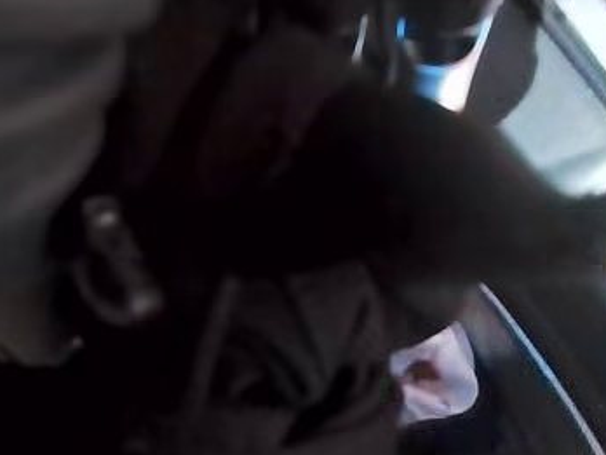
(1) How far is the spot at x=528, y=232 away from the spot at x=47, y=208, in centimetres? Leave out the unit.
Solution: 5.5
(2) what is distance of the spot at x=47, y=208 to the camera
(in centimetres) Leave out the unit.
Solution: 6.2
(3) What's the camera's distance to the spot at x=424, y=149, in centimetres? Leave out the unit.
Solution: 7.3
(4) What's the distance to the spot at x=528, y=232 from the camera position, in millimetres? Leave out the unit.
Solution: 67
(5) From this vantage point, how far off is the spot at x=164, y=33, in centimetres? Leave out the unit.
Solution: 7.3
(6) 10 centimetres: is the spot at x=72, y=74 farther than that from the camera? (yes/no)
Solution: no
